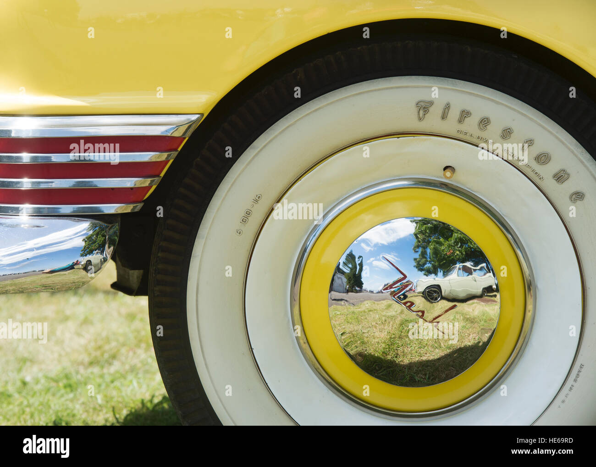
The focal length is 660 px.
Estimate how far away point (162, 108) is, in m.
0.820
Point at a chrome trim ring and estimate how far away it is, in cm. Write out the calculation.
Position in the image: (399, 185)
Opposite edges: (295, 266), (532, 318)
Size in pixels = √((532 - 295)² + (318 - 266)²) = 243 px
True size ≈ 32.2 cm
Depth = focal length · true size / size in pixels = 660 · 32.2 / 243 = 87.5 cm
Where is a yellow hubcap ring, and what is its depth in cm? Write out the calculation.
Position in the image: (374, 218)
Opposite edges: (310, 347), (512, 246)
Size in pixels = √((512 - 310)² + (347 - 246)²) = 226 px
True size ≈ 29.7 cm
Depth = focal length · true size / size in pixels = 660 · 29.7 / 226 = 86.7 cm
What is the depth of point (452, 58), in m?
0.828
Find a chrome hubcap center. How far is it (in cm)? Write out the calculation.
Position in the image: (413, 301)
Opposite edges: (330, 284), (497, 318)
Size in pixels = √((497 - 330)² + (318 - 284)²) = 170 px
True size ≈ 21.9 cm
Depth = focal length · true size / size in pixels = 660 · 21.9 / 170 = 85.0 cm
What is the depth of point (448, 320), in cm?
84.3
